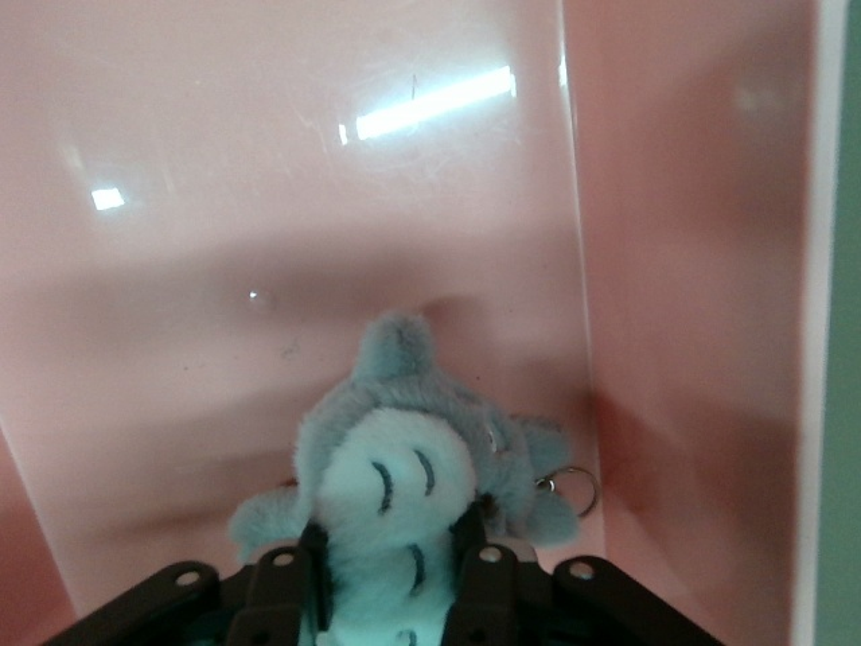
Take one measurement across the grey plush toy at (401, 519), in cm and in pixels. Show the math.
Actual size ≈ 6.2 cm
Endpoints: (333, 606), (493, 404)
Apparent size = √((493 − 333)² + (606 − 404)²) = 258 px
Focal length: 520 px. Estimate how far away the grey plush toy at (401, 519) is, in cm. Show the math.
Depth = focal length × actual size ÷ apparent size = 520 × 6.2 ÷ 258 = 12.5 cm
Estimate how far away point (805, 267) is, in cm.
8.1
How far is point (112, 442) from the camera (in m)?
0.189
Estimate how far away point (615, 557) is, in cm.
18.5
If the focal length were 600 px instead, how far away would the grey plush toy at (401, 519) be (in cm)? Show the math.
Depth = focal length × actual size ÷ apparent size = 600 × 6.2 ÷ 258 = 14.4 cm
